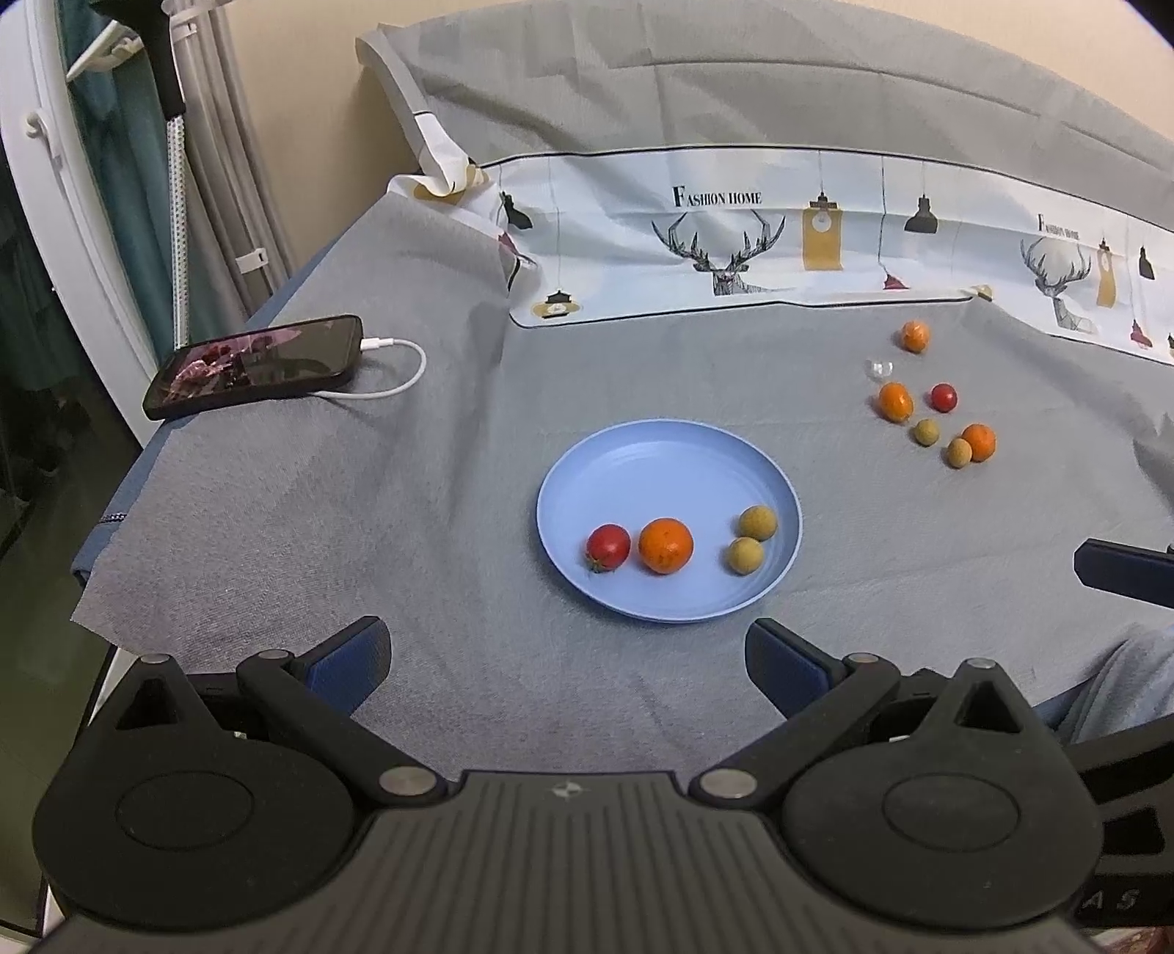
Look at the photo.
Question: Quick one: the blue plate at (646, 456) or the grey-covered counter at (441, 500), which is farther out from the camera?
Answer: The blue plate

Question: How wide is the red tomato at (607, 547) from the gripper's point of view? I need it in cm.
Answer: 3.6 cm

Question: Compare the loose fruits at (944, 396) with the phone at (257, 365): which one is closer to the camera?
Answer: The phone

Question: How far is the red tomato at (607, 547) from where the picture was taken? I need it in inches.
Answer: 15.2 in

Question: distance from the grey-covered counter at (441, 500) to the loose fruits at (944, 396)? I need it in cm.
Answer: 51.8 cm

